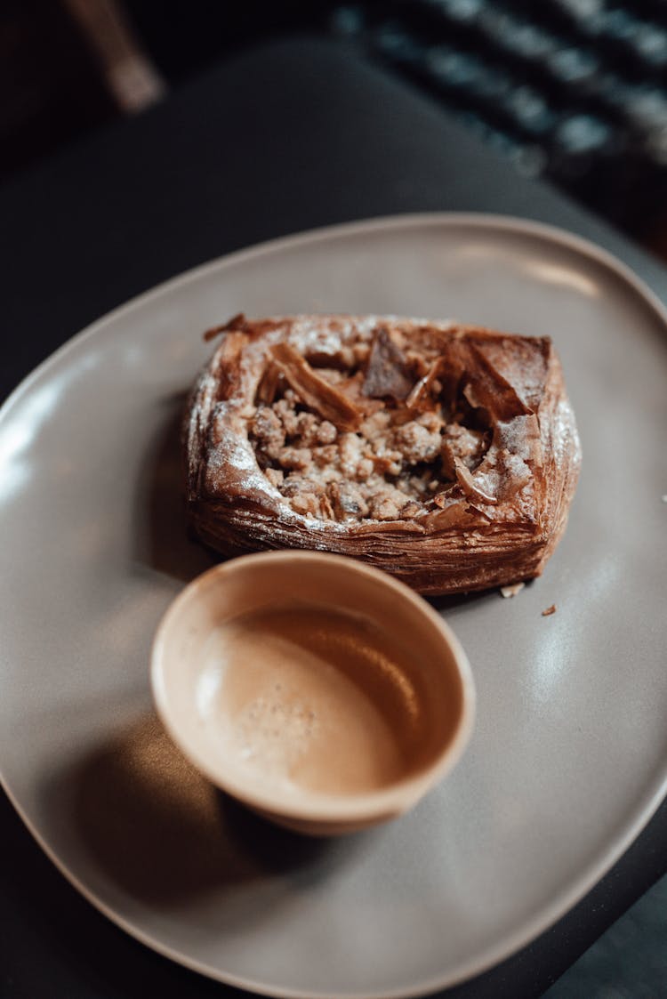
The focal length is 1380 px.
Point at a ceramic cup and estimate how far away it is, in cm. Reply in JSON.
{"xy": [312, 689], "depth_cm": 33.6}
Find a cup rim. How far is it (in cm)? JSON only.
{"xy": [315, 798], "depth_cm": 30.6}
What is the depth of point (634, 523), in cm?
39.5
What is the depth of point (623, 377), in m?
0.431
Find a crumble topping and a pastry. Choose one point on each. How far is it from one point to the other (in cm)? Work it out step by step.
Crumble topping: at (373, 431), depth ≈ 39.1 cm
Pastry: at (384, 447), depth ≈ 38.6 cm
Gap in the image plane ≈ 0.5 cm
Depth gap = 39.1 − 38.6 = 0.5 cm
Distance = √(gap in the image plane² + depth gap²) = √(0.5² + 0.5²) = 0.7 cm
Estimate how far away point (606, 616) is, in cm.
37.6
